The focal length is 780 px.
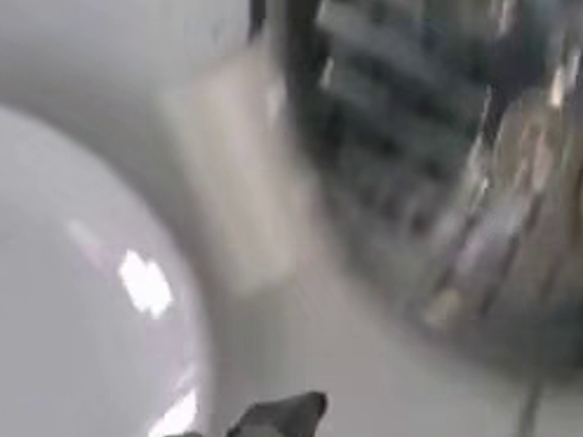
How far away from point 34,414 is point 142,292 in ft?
0.302

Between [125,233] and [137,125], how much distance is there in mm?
63

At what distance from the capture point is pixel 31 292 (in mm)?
479

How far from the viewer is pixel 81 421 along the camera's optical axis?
487mm

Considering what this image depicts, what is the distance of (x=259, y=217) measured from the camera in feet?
1.595

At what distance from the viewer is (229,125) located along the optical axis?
486mm

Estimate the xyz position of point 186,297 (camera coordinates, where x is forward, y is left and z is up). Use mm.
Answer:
(483, 59, -47)

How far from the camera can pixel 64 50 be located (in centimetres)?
47.6

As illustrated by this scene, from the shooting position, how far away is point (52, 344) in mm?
483

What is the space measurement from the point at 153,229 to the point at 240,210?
5.0 centimetres

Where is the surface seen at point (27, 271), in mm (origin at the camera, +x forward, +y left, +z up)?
(478, 145, -30)

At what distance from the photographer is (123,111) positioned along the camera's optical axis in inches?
18.93

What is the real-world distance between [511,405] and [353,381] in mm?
112

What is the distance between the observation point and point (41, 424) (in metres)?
0.486

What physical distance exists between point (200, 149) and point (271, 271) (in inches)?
3.30

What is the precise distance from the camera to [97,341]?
1.588 ft

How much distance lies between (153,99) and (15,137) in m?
0.076

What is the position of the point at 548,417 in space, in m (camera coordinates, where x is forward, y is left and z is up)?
(0.514, -0.177, -0.138)
